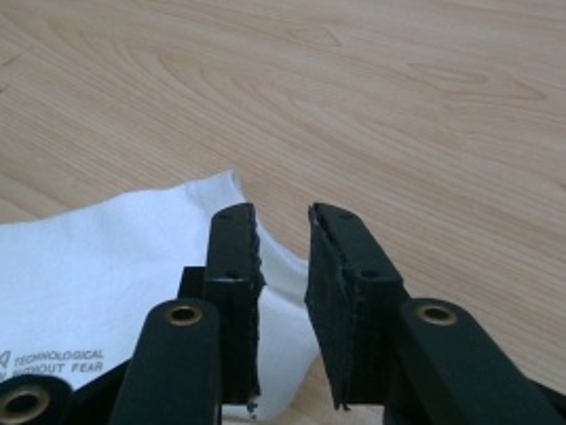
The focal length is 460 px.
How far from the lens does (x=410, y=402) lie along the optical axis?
0.07 metres

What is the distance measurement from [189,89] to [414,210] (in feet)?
0.40

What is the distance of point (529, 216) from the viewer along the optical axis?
0.17 meters

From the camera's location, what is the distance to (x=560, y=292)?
15.1cm

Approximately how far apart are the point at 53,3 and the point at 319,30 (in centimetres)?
17.9

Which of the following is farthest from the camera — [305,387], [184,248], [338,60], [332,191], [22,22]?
[22,22]

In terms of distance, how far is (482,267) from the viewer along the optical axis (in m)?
0.16

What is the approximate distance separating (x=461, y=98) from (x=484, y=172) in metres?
0.04

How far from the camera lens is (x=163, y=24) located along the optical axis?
26.3cm

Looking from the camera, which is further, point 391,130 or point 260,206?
point 391,130

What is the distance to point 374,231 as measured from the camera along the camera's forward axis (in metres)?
0.17

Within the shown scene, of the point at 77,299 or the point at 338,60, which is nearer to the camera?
the point at 77,299

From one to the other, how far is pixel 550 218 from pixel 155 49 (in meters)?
0.20

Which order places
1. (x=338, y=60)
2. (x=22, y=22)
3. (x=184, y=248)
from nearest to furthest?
(x=184, y=248) < (x=338, y=60) < (x=22, y=22)

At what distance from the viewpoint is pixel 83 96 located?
0.22 m

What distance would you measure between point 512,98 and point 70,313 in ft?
0.65

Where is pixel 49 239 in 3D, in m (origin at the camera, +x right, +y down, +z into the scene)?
(-0.088, 0.010, 0.165)

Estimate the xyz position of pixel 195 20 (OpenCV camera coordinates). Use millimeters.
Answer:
(-52, -112, 264)

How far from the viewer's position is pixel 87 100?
0.22m

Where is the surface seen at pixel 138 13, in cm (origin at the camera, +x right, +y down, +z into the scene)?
(-8.8, -12.1, 27.2)

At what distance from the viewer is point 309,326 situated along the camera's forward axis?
5.25 inches
